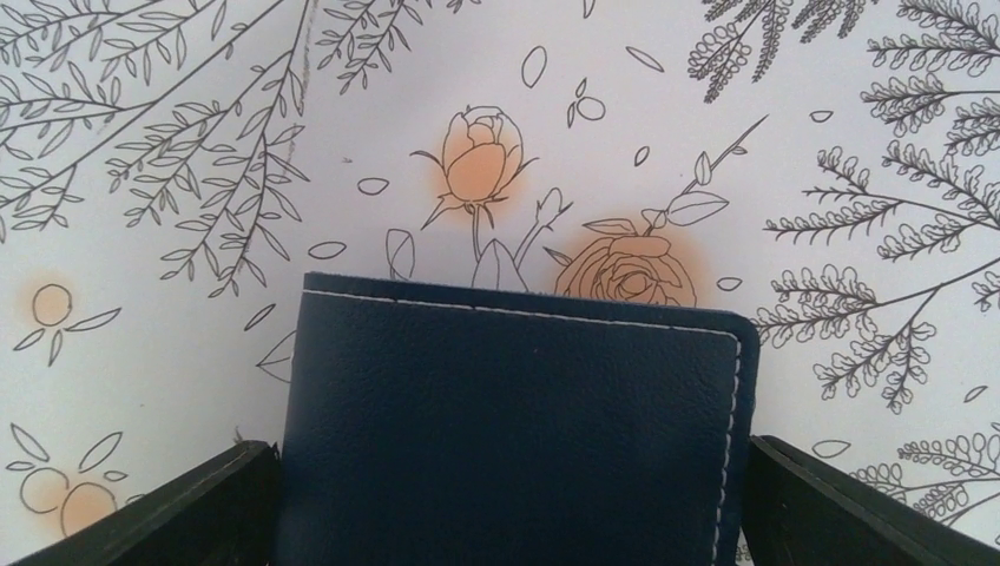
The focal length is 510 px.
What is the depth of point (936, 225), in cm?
9.6
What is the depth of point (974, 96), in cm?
9.7
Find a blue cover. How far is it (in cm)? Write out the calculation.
Location: (519, 429)
Edges: (288, 418), (746, 461)
Apparent size = sqrt((746 - 288)**2 + (461 - 418)**2) = 460 px
Actual size ~ 7.6 cm
Depth = focal length * actual size / apparent size = 510 * 7.6 / 460 = 8.4 cm
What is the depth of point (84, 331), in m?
0.10
